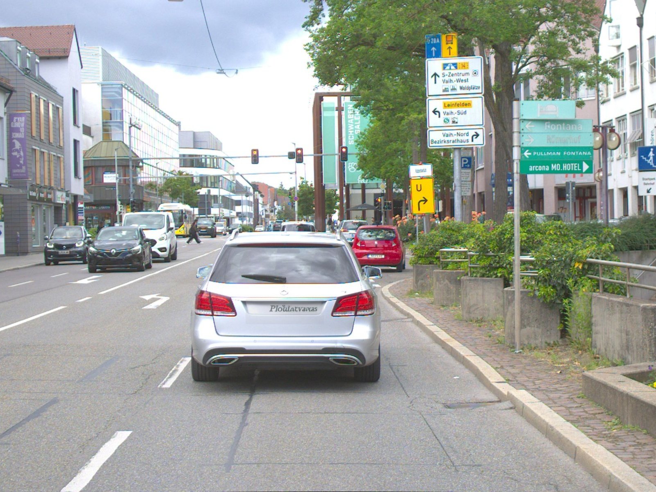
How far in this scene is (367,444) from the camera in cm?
991

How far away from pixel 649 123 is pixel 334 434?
6555cm

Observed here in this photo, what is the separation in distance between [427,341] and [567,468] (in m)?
9.76

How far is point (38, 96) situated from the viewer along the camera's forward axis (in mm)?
70828

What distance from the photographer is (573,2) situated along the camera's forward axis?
41500 millimetres

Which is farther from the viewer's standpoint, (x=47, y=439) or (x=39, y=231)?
(x=39, y=231)

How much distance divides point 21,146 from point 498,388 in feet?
198

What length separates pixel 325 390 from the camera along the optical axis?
12.9m

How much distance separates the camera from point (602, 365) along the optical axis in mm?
13685

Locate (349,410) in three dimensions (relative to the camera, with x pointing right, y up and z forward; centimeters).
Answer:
(19, -137, 1185)

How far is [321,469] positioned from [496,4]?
35480 mm

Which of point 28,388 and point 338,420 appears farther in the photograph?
point 28,388

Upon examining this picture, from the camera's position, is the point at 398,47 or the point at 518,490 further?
the point at 398,47

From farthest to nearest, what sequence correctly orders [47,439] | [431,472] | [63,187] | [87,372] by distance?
1. [63,187]
2. [87,372]
3. [47,439]
4. [431,472]

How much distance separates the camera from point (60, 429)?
10659mm

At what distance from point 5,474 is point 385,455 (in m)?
2.51

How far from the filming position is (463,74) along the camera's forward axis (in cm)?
3643

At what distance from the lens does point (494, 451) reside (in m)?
9.58

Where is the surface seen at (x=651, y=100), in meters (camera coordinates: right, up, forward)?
(16.64, 7.45, 72.28)

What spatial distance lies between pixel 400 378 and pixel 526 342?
2.38 metres

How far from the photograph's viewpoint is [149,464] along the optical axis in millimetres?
9085

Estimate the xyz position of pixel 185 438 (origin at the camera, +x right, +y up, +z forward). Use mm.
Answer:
(-1029, -1384, 10166)

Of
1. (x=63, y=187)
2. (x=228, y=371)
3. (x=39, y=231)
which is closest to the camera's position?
(x=228, y=371)
